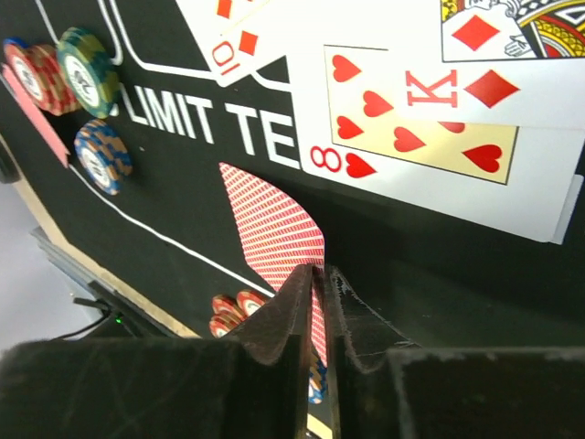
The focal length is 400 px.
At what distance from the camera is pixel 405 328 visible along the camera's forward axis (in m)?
0.166

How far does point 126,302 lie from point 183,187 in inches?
12.60

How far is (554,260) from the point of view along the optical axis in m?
0.105

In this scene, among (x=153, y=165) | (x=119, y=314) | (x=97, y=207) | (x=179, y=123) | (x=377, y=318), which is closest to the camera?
(x=377, y=318)

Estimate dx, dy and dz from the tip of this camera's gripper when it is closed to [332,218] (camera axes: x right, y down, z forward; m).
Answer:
(0.007, -0.029, 0.011)

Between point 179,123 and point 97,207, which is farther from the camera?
point 97,207

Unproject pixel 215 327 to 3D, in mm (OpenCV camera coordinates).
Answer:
(-54, 76, 281)

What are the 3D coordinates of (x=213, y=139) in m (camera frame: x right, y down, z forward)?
(-0.036, -0.037, 0.186)

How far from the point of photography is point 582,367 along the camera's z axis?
0.101ft

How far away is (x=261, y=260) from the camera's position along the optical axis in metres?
0.206

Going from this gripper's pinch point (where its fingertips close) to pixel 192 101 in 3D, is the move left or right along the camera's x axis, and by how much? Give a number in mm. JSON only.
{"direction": "left", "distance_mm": 53}

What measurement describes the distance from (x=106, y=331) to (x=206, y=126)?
40.4cm

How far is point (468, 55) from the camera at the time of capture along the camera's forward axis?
0.093m

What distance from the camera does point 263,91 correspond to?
0.481ft

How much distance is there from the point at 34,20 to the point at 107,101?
8.5 centimetres

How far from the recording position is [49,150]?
0.368 meters

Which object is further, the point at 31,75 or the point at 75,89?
the point at 31,75

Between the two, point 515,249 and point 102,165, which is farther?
point 102,165

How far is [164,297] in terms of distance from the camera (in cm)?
38.9

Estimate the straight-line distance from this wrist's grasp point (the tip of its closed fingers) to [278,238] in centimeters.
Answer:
4.3

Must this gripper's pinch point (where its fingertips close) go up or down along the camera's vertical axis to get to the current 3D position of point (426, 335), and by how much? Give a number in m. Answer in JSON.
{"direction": "down", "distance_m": 0.019}

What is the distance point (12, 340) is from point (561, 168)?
0.849m

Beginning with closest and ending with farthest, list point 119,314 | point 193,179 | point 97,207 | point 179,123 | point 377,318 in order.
1. point 377,318
2. point 179,123
3. point 193,179
4. point 97,207
5. point 119,314

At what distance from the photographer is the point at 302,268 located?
0.142 metres

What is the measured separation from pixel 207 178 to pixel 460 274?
0.437 ft

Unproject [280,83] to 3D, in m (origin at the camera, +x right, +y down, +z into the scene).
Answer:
(-0.004, -0.047, 0.139)

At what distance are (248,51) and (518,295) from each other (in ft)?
0.400
